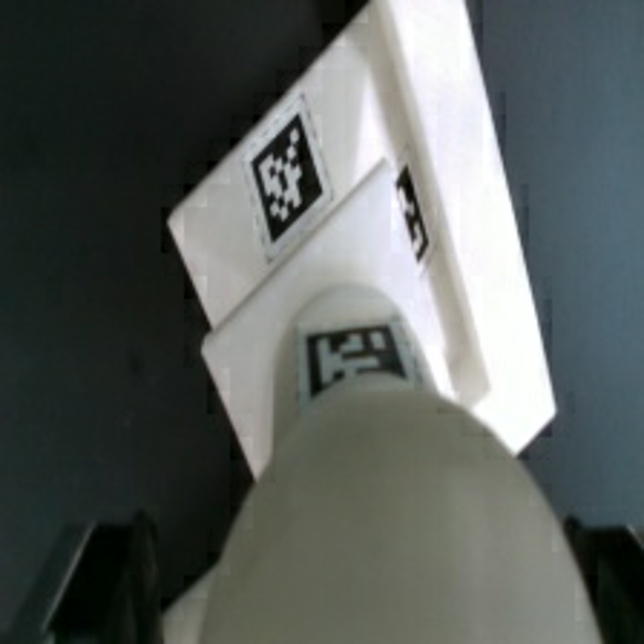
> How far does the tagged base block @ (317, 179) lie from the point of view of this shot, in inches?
approx. 6 inches
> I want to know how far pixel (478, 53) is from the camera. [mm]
approx. 172 millimetres
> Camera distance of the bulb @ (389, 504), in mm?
approx. 61 millimetres
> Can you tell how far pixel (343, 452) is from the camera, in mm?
approx. 66 millimetres
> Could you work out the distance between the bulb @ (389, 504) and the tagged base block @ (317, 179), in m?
approx. 0.10 metres
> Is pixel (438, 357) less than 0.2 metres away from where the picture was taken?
yes
